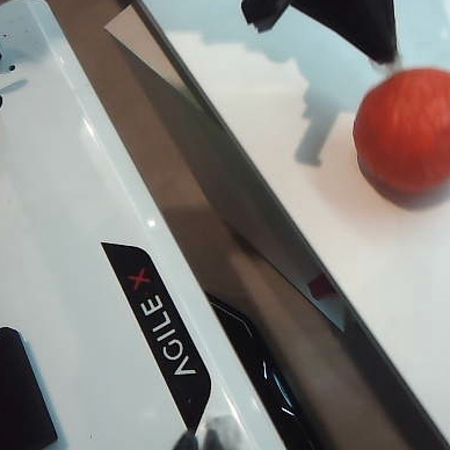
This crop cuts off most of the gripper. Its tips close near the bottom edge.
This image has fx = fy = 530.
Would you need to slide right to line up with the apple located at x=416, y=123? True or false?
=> true
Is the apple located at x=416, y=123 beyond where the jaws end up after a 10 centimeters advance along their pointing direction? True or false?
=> true
